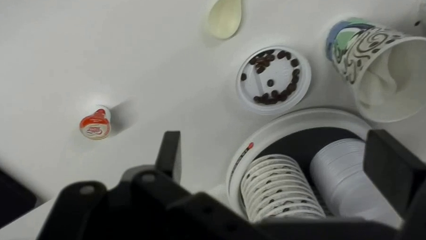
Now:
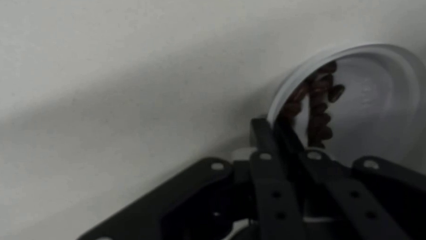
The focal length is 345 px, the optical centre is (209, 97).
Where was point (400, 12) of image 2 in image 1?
[294, 36]
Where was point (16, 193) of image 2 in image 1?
[156, 126]
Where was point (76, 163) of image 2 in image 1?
[175, 113]
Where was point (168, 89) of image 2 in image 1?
[203, 81]
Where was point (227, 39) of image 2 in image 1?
[222, 60]
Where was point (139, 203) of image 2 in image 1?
on the gripper
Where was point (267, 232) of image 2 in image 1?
on the gripper
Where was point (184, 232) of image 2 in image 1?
on the gripper
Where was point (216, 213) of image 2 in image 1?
on the gripper
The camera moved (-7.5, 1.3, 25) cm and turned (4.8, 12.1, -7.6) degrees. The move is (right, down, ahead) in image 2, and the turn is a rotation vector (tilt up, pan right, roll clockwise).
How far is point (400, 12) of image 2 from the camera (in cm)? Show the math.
In image 1: (294, 36)
Lens distortion: small
With the camera's turn undone = (294, 36) rotated by (-4.8, -12.1, 7.6) degrees = (224, 73)
Shift in x = 224 − 400 = -176 px
Pixels from centre = 224 − 209 = 15 px
Depth = (focal length × move right − pixels from centre × move ahead) ÷ shift = (345 × (-7.5) − 15 × 25) ÷ (-176) = (-2587.5 − 375) ÷ (-176) = -2962.5 ÷ (-176) = 16.8 cm
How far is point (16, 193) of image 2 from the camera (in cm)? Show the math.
In image 1: (156, 126)
Lens distortion: small
With the camera's turn undone = (156, 126) rotated by (-4.8, -12.1, 7.6) degrees = (71, 145)
Shift in x = 71 − 16 = 55 px
Pixels from centre = 71 − 209 = -138 px
Depth = (focal length × move right − pixels from centre × move ahead) ÷ shift = (345 × (-7.5) − (-138) × 25) ÷ 55 = (-2587.5 − (-3450)) ÷ 55 = 862.5 ÷ 55 = 15.7 cm
